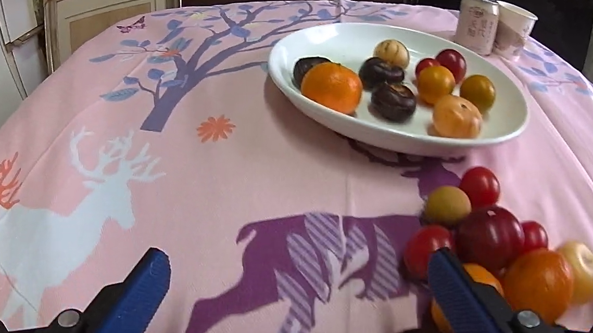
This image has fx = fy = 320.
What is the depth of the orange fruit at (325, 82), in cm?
24.0
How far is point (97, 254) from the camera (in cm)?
16.1
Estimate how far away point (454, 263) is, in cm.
9.5
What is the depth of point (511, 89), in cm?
27.2
